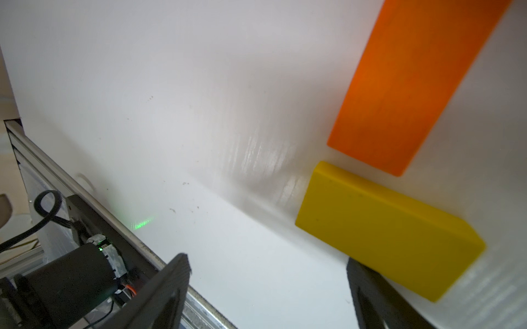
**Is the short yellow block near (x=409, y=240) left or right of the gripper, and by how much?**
54 mm to the right.

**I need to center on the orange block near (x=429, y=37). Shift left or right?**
Right.

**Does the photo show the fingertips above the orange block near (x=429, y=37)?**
No.

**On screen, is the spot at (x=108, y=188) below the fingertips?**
No.

